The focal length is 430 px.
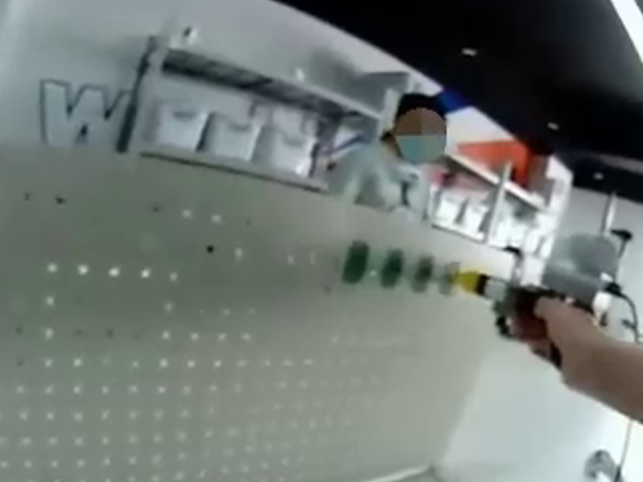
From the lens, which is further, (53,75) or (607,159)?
(607,159)

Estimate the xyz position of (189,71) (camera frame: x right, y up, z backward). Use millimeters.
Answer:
(-794, 1077, -2392)

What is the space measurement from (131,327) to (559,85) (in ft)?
12.696

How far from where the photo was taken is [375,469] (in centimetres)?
53.5

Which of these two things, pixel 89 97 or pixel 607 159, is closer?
pixel 89 97

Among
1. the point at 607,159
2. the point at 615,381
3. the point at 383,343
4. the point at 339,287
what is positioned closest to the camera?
the point at 615,381

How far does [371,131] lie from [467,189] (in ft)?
4.573

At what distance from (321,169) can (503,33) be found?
5.737 feet

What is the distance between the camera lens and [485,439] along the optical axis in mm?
766

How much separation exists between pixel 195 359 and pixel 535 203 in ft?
15.472

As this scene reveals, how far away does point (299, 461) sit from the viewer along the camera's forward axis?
45.1 cm

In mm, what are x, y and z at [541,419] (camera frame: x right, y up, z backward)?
(586, -444, -940)

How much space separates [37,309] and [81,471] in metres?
0.163

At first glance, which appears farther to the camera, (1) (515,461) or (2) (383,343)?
(1) (515,461)

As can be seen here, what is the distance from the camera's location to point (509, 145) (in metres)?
4.475

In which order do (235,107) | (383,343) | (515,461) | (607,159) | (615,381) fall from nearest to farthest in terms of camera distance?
(615,381)
(383,343)
(515,461)
(235,107)
(607,159)

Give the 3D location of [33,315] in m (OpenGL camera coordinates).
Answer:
(-0.224, -0.045, -0.272)

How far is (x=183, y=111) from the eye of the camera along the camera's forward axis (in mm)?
2048

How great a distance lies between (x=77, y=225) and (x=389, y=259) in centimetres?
31.2

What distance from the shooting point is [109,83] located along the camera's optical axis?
2.354 meters

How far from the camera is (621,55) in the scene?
238.7 cm

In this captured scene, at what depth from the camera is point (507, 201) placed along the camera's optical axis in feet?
13.686

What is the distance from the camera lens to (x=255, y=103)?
2.876 meters
